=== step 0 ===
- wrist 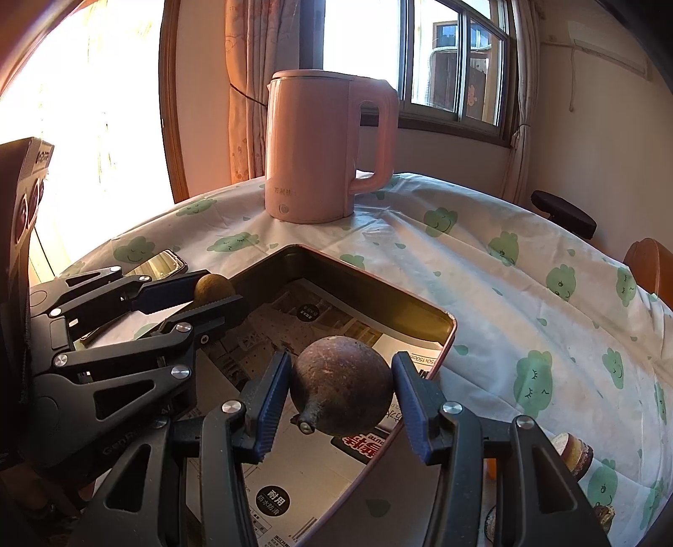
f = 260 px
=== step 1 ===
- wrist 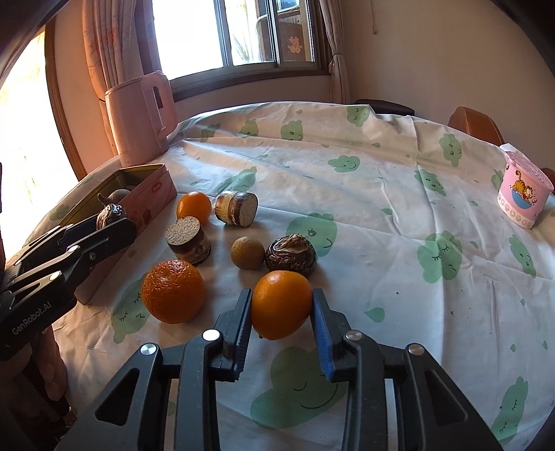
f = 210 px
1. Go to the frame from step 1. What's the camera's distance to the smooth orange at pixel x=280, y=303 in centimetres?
10.0
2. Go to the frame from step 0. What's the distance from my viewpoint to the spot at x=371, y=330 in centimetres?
20.0
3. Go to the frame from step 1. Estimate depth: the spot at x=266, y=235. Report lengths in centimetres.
18.7
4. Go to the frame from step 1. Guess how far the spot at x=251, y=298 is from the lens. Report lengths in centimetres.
10.8
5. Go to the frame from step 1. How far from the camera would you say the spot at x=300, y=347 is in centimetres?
11.6
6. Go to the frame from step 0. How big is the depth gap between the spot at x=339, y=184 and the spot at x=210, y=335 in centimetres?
21.7
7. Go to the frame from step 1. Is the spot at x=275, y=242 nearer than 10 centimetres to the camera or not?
no
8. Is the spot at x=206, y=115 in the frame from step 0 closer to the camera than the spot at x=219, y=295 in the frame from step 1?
no
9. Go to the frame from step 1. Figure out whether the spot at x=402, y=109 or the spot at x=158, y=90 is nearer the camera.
spot at x=158, y=90
